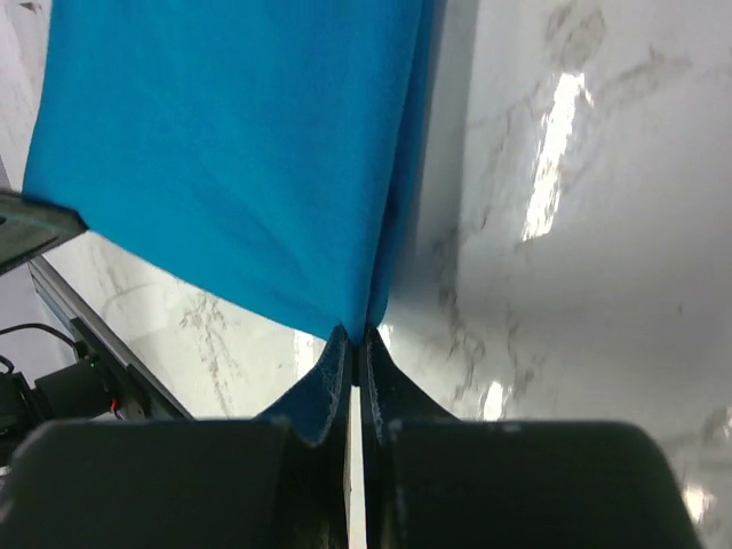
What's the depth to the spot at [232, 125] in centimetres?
I'd estimate 16.5 cm.

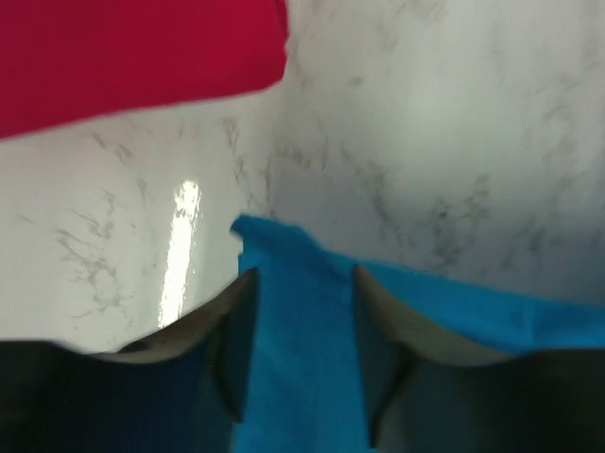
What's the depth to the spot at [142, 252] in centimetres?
I'd estimate 30.3 cm.

